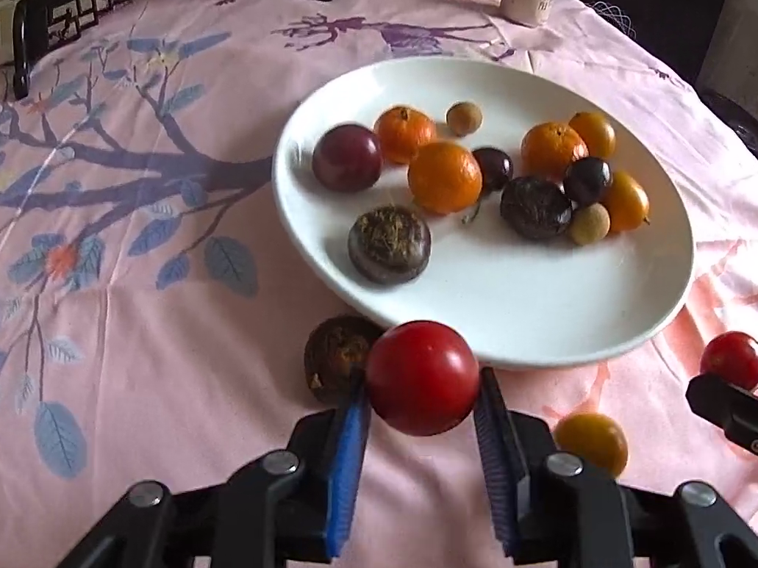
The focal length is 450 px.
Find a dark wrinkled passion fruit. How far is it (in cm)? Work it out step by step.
Position in the image: (389, 243)
Edge pixels: (348, 245), (430, 245)
Size in the image = 430 - 348 = 82 px
Physical size ≈ 3.9 cm
Depth = focal length × physical size / size in the image = 450 × 3.9 / 82 = 21.4 cm
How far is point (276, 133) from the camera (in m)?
0.29
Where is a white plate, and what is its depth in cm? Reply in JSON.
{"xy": [556, 303], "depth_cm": 23.1}
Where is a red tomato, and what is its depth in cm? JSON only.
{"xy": [421, 369], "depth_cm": 10.5}
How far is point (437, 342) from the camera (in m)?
0.11
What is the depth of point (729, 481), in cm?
17.8
